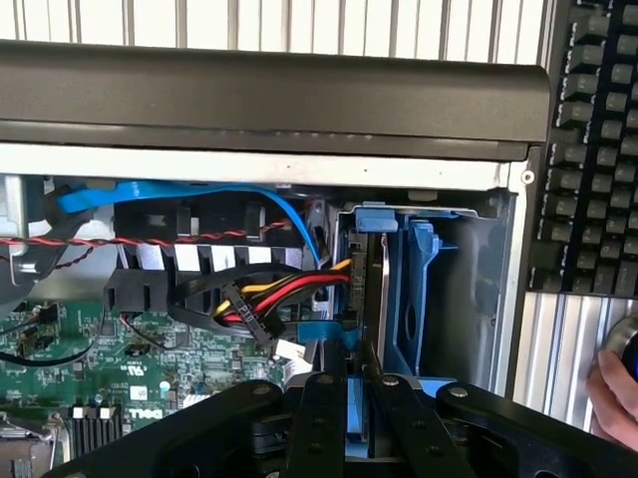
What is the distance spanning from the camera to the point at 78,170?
0.14 m

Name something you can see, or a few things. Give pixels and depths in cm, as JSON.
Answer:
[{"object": "black keyboard", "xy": [598, 149], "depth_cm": 27.8}]

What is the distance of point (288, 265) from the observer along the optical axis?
8.01 inches

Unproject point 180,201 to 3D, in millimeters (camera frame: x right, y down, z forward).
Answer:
(-73, -22, 209)

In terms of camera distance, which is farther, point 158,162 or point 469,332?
point 469,332

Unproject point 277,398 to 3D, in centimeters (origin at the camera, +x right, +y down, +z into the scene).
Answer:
(-1.0, 3.9, 9.8)

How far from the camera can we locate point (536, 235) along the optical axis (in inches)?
11.78

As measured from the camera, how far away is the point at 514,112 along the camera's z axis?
143 millimetres

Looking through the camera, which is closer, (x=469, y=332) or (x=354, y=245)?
(x=354, y=245)

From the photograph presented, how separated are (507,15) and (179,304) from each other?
321mm

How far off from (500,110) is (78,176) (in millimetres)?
158

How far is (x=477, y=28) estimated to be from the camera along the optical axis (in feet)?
1.00

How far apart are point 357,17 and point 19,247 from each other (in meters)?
0.28

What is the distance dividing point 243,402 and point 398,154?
0.326ft

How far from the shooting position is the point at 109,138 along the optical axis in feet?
0.46

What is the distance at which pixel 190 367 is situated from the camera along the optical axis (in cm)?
31.5

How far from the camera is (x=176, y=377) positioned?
316 mm
